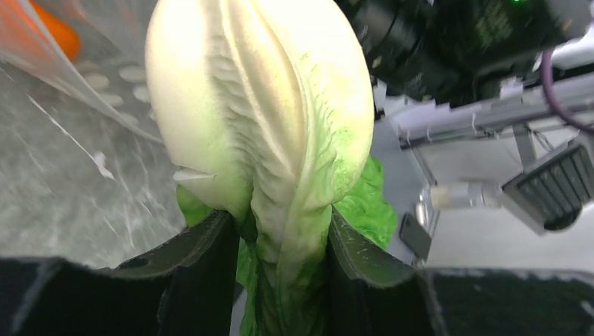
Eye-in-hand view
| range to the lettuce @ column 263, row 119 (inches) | 3.7 |
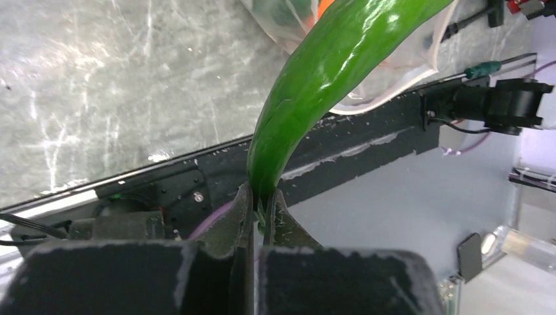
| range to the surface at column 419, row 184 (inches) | 22.3 |
